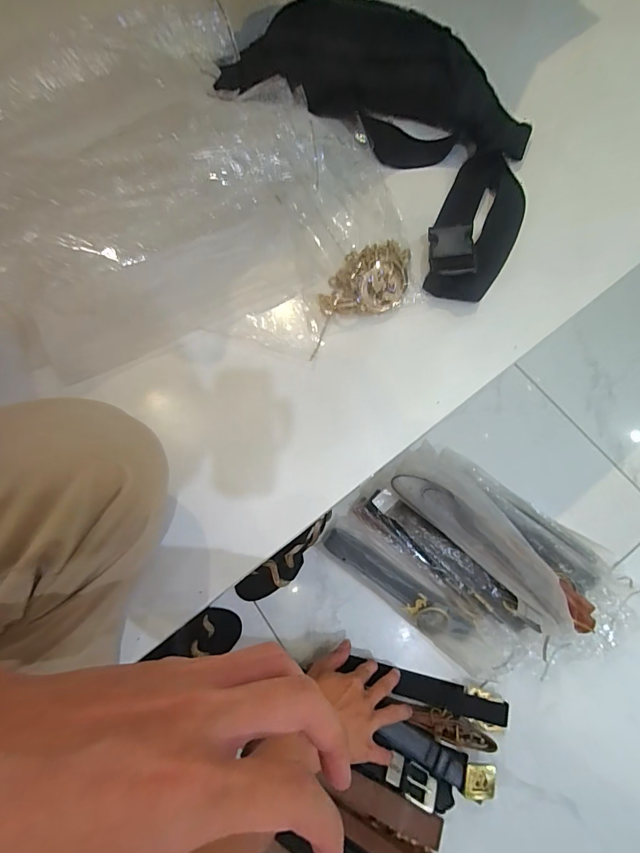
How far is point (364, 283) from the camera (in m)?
0.389
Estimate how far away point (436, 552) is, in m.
0.531
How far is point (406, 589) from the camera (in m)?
0.572
